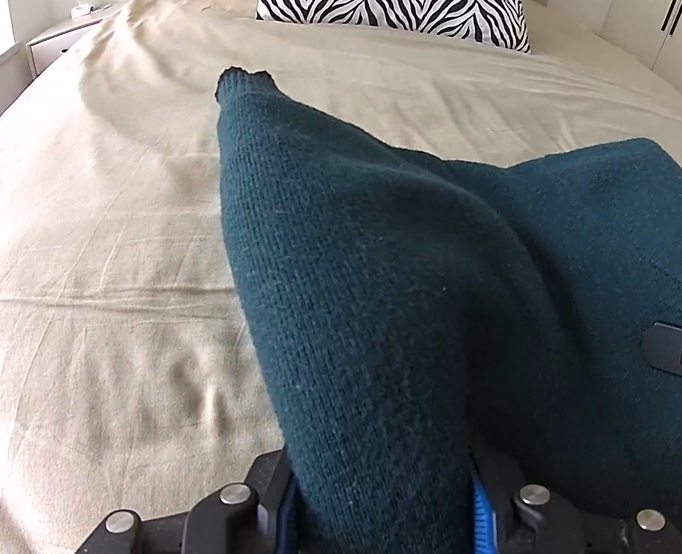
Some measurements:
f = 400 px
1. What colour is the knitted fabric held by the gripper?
The knitted fabric is dark teal.
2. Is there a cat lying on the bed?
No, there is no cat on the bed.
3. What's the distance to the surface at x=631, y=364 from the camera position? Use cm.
~12.4 centimeters.
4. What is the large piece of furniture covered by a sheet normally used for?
It is a bed, normally used for sleeping or resting.
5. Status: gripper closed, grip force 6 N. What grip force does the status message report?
6 N
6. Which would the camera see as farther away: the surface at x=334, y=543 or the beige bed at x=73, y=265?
The beige bed at x=73, y=265.
